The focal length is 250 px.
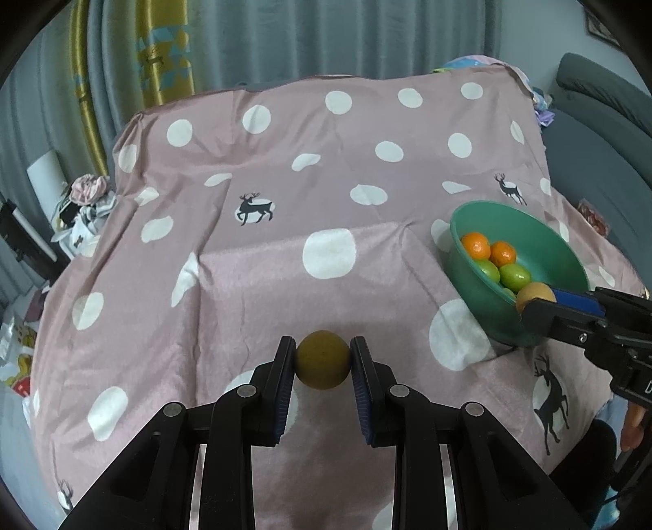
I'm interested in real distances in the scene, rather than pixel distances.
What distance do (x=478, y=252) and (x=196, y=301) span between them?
0.345m

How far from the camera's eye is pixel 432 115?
1.678ft

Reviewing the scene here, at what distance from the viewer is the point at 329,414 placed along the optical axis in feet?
0.627

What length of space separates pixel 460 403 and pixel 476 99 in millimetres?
728

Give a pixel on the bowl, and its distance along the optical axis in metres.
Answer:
(481, 298), 0.205 metres

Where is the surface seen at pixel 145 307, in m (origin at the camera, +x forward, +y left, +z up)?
(0.264, 0.231, -0.038)

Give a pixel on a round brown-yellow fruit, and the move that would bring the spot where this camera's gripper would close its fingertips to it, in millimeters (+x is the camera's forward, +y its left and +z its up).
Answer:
(323, 360), offset (-27, 0, 0)

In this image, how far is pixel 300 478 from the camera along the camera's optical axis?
0.151 metres

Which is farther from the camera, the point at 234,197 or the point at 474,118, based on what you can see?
the point at 474,118

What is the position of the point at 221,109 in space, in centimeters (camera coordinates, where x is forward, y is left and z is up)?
(44.9, 23.7, 38.9)

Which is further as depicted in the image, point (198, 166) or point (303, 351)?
point (198, 166)

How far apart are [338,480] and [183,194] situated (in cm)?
54.6

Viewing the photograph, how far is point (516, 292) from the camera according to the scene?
0.260 metres

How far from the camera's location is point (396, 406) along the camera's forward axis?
0.071 metres

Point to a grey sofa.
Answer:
(603, 135)

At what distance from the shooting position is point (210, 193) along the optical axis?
0.446m

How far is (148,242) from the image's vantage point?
1.141ft

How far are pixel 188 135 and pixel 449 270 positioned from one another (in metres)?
0.599

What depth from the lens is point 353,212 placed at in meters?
0.386

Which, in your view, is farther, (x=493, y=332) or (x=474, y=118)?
(x=474, y=118)
